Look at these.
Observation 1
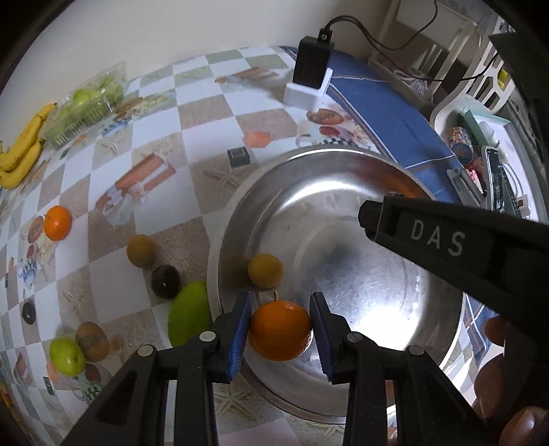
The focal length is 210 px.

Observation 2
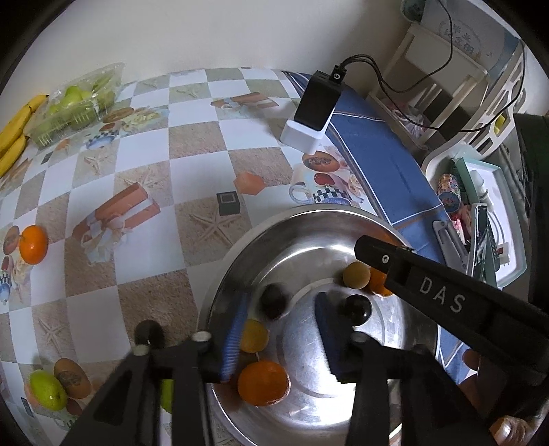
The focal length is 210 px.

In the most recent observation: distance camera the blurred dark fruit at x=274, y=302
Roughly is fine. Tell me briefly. The depth of the blurred dark fruit at x=274, y=302 is 17cm.
